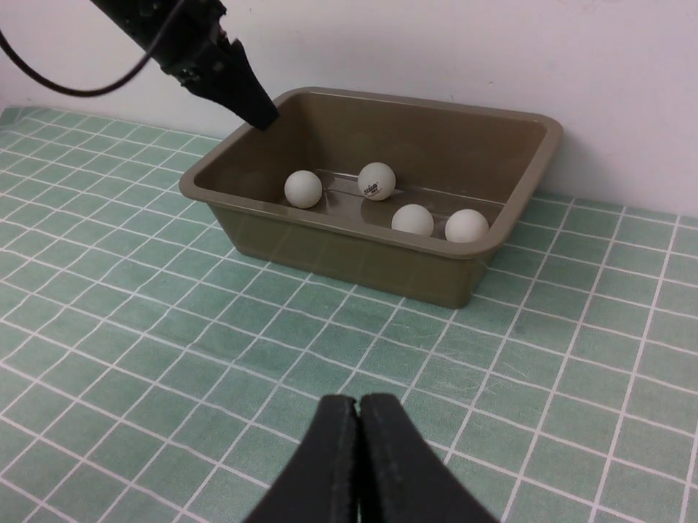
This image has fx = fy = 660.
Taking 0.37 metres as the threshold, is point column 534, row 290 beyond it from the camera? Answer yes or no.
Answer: Yes.
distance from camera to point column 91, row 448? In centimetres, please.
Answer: 49.5 centimetres.
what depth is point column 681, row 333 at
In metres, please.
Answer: 0.532 metres.
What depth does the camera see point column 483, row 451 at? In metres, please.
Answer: 0.461 metres.
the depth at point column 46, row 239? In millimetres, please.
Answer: 727 millimetres.
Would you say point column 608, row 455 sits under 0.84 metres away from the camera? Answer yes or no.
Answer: Yes.
